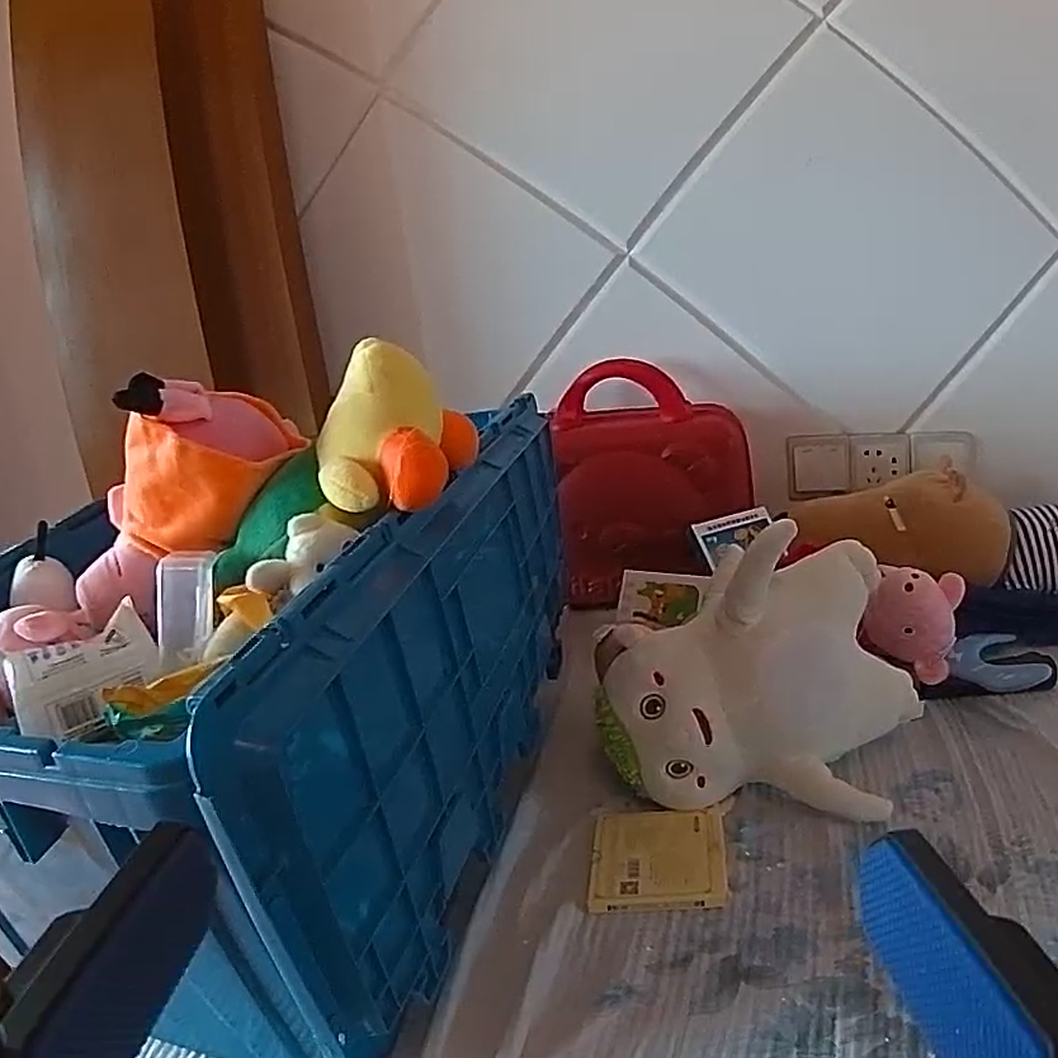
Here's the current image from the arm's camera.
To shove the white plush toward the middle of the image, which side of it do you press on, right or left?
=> right
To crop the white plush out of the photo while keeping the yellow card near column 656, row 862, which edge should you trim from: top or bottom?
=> top
